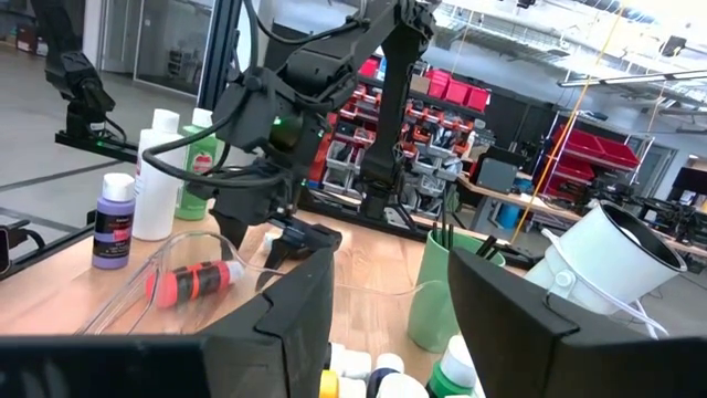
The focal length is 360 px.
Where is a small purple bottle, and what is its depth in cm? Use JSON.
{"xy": [112, 232], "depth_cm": 36.5}
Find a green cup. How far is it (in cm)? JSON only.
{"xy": [433, 326], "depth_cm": 38.6}
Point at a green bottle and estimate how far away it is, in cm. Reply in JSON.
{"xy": [190, 211], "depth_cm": 52.6}
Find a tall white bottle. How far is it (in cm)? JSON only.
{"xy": [156, 186], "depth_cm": 43.2}
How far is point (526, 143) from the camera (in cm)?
362.4
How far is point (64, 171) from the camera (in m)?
2.48
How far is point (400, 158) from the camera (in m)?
0.69
